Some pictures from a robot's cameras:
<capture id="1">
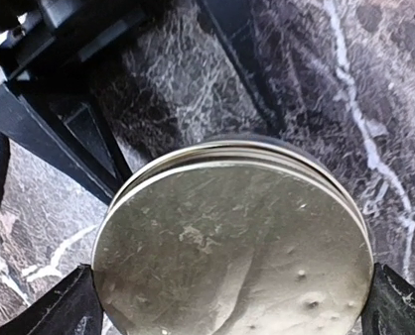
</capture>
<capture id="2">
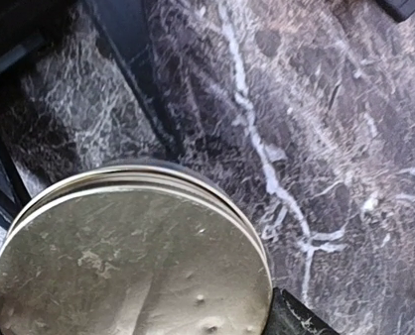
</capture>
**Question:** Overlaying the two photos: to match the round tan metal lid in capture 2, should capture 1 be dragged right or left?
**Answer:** left

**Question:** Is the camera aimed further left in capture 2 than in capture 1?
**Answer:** no

